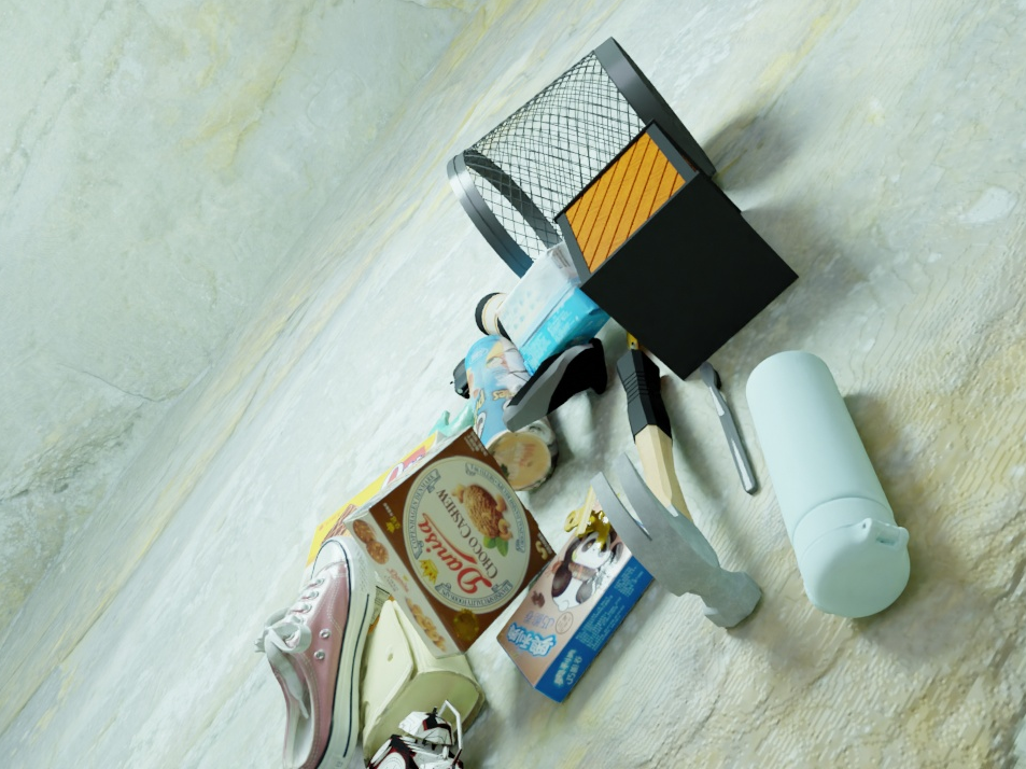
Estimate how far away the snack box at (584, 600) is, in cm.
80.1
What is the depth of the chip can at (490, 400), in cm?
106.4
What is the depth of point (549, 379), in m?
0.948
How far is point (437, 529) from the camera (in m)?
0.826
